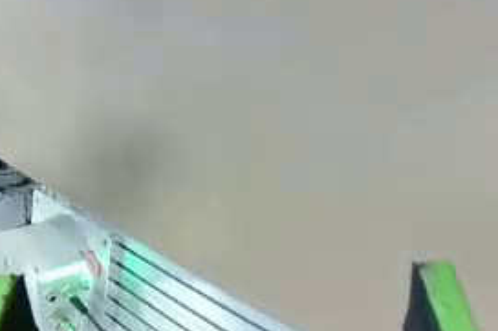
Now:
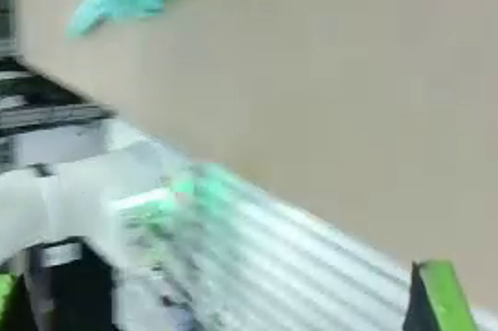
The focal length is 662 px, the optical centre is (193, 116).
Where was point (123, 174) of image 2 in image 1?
[45, 247]
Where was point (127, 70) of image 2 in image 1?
[57, 144]
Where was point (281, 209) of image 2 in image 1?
[199, 286]
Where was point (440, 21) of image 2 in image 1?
[364, 112]
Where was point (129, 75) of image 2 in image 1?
[58, 149]
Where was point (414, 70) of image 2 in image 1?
[338, 157]
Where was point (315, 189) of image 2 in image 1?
[238, 266]
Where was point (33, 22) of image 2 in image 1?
out of view
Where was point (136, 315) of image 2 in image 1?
out of view
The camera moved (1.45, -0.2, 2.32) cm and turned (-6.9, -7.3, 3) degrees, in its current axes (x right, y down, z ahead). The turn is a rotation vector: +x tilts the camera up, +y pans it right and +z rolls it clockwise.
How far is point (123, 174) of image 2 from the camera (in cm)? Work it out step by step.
Same point in image 1: (45, 247)
Lens distortion: too large to triangulate
Depth by eye ≈ 98.0 cm
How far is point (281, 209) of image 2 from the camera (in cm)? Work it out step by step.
Same point in image 1: (199, 286)
Lens distortion: small
Without the rotation = (199, 286) rotated by (6.9, 7.3, -3) degrees = (290, 202)
Disparity in x = 290 − 281 = 9 px, too small to triangulate
Depth by eye ≈ 78.1 cm
